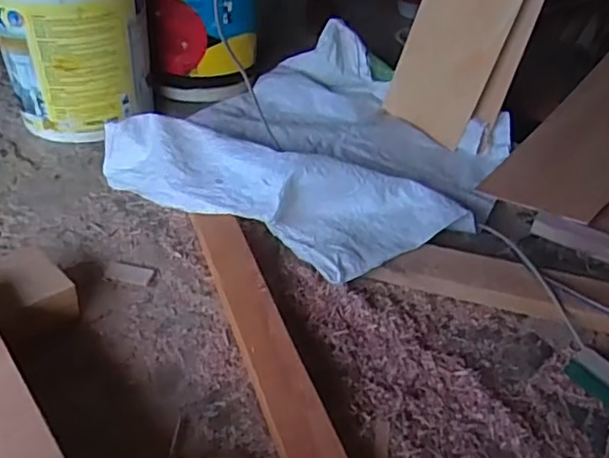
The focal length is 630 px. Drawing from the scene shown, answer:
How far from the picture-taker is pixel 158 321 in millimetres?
876

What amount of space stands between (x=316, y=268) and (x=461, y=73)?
23.50 inches

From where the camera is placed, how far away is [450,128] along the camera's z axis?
1.332 metres

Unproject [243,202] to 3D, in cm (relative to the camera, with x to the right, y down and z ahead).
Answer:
(-9.7, -4.2, 100.0)

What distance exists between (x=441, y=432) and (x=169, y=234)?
0.524 meters

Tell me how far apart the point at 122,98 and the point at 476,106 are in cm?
71.0

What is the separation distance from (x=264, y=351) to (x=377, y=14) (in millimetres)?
1527

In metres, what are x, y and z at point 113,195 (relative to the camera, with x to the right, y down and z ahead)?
(-0.337, -0.059, 1.107)

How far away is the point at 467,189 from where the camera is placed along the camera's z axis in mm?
1175

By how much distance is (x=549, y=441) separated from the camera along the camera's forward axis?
0.747m

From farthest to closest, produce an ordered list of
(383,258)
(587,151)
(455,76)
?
(455,76) > (587,151) > (383,258)

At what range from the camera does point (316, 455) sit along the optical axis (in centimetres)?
66.0

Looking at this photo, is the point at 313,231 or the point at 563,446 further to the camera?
the point at 313,231

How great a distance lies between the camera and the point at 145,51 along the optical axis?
4.103 feet

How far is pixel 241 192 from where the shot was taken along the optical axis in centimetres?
100.9

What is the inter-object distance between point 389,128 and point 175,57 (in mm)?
483

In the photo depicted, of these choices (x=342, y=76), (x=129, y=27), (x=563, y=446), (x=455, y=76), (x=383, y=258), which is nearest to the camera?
(x=563, y=446)

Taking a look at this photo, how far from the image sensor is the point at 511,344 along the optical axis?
0.887m

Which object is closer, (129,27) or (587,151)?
(587,151)

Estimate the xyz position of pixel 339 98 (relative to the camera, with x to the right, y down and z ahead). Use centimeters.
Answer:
(7.8, -29.2, 140.7)

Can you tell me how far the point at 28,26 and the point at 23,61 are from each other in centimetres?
8.0

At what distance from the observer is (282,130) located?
1.247m

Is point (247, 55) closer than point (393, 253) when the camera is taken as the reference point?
No
